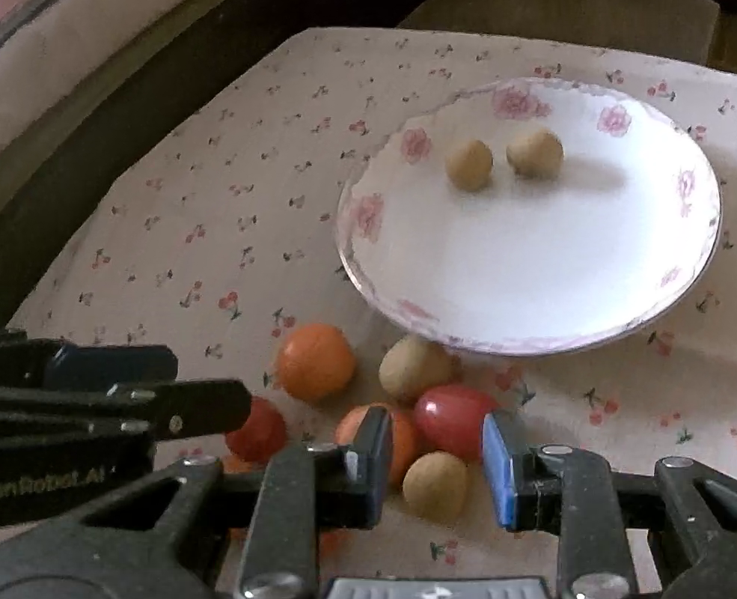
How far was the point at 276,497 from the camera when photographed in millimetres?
81

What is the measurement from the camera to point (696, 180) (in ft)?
0.75

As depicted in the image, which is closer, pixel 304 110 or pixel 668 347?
pixel 668 347

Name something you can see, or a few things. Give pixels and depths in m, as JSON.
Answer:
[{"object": "small brown fruit", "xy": [437, 484], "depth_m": 0.196}, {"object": "flowered plate", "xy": [655, 288], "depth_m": 0.213}]

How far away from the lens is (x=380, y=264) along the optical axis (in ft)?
0.87

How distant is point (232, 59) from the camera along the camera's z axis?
1.536ft

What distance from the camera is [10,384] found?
0.17 meters

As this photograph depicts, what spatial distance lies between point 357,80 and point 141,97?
0.596ft

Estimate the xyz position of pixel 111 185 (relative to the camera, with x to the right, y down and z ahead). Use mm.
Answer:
(-212, -91, 415)

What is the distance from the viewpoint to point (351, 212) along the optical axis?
0.905 feet

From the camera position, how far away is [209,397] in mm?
184

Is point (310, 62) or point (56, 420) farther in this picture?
point (310, 62)

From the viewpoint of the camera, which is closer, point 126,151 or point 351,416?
point 351,416

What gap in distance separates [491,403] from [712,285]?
12.5cm

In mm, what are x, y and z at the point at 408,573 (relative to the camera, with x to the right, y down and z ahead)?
(13, 107, 199)

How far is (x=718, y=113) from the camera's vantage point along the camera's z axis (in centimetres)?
28.7

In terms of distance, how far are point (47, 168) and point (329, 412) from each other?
302mm

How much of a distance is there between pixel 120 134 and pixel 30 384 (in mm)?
294
